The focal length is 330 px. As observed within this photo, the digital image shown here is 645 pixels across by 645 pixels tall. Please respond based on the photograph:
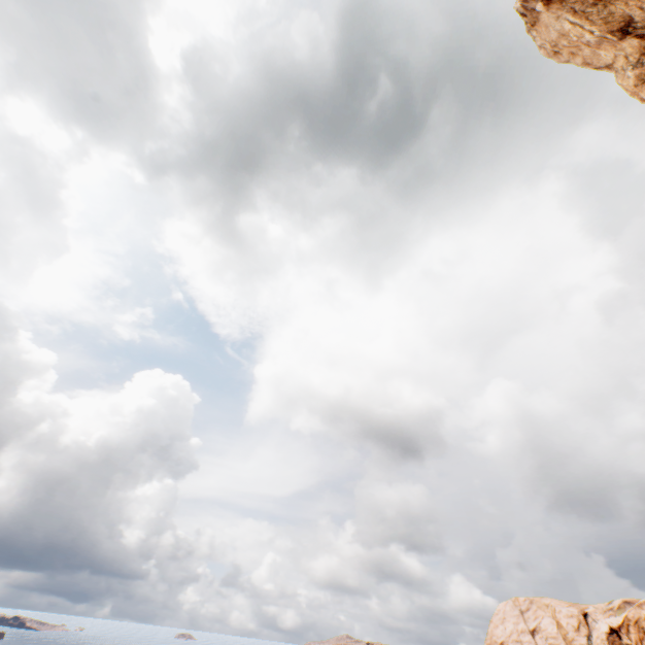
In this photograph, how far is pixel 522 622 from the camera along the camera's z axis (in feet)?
240

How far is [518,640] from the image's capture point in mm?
71100

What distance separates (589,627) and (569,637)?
15.2 ft

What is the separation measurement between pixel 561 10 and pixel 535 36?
4467 mm

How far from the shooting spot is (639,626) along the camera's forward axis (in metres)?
46.1

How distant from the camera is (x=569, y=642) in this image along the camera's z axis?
63519mm

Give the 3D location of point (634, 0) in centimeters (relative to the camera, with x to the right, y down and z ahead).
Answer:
(1161, -1202, 1228)

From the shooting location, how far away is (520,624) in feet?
239

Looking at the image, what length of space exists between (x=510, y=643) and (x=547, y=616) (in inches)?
391

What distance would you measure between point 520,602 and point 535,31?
347 feet

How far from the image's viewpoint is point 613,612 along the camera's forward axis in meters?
59.9

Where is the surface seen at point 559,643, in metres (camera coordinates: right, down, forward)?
(46.34, 62.58, 65.15)

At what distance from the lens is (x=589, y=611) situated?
210 feet

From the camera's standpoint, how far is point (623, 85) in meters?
16.4

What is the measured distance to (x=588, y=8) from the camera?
13828mm

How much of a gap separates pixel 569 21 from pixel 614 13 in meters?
2.33

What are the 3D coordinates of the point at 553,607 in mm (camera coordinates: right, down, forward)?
(47984, 59048, 69201)
